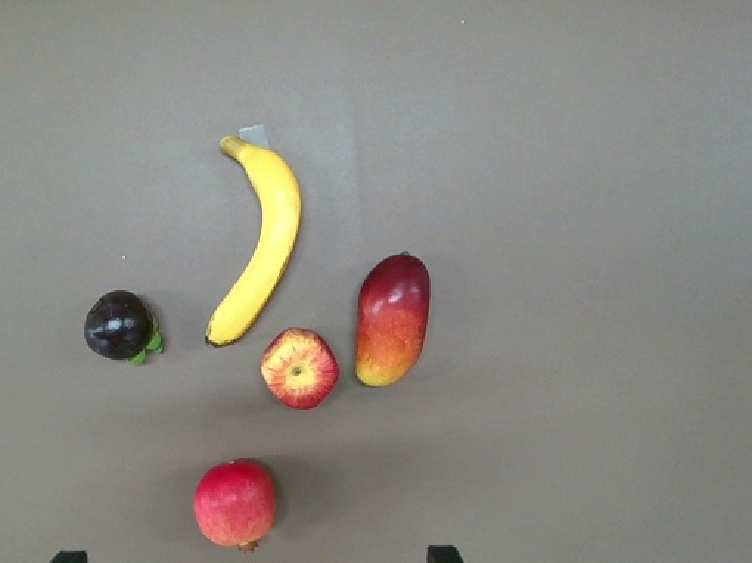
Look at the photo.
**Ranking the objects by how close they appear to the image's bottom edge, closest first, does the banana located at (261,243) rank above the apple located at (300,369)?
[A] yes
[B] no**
B

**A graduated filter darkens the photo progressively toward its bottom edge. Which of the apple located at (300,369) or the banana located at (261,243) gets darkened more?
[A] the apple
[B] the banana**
A

